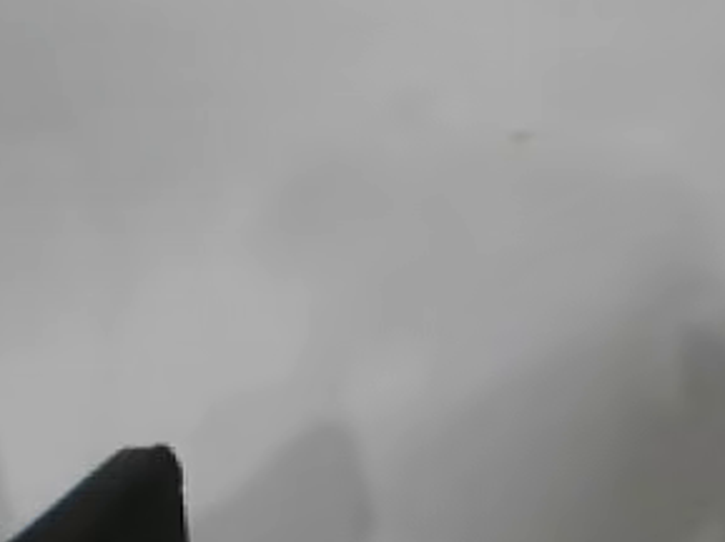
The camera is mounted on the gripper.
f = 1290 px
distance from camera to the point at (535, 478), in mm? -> 255 mm.
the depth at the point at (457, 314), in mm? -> 257 mm.
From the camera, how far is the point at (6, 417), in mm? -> 223 mm.
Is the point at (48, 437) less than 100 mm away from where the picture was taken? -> No.
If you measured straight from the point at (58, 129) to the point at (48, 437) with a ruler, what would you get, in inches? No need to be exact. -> 2 in.
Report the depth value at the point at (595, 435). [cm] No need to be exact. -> 26 cm.
